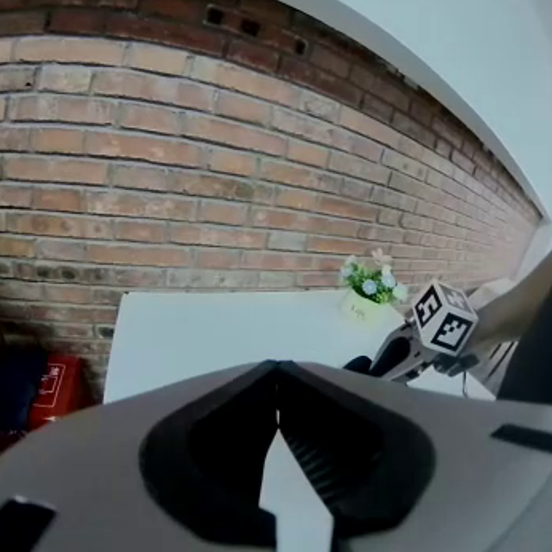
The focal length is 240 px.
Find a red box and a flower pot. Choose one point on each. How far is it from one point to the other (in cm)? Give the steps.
Red box: at (64, 393), depth ≈ 43.6 cm
Flower pot: at (358, 308), depth ≈ 62.8 cm
Gap in the image plane ≈ 77.7 cm
Depth gap = 62.8 − 43.6 = 19.2 cm
Total distance = √(gap in the image plane² + depth gap²) = √(77.7² + 19.2²) = 80.0 cm
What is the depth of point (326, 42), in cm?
46.4
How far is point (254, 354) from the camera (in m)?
0.46
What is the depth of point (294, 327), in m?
0.57
